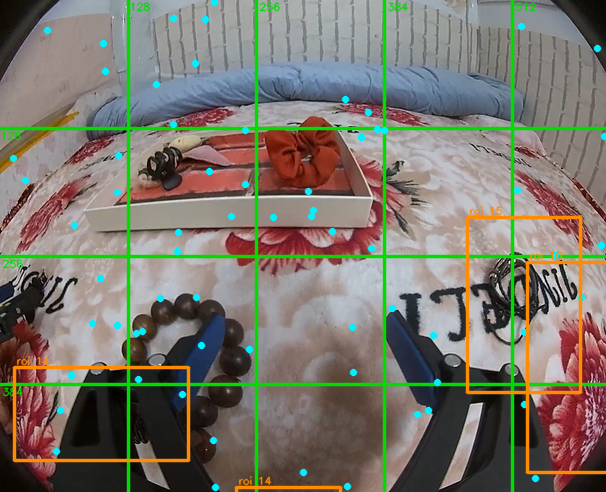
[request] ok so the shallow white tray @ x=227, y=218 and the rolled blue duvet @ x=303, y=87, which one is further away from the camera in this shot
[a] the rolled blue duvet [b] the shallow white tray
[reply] [a] the rolled blue duvet
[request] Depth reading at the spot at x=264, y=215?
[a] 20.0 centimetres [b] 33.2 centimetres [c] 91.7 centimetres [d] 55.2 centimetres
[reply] [a] 20.0 centimetres
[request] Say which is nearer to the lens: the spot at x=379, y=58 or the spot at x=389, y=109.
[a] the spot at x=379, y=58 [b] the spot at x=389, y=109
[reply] [b] the spot at x=389, y=109
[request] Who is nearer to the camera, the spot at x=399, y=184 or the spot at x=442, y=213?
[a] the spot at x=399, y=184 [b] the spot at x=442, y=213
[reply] [b] the spot at x=442, y=213
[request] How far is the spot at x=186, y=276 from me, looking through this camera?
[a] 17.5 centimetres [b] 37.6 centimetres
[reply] [a] 17.5 centimetres
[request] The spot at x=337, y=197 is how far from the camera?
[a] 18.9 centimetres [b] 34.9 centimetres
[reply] [a] 18.9 centimetres
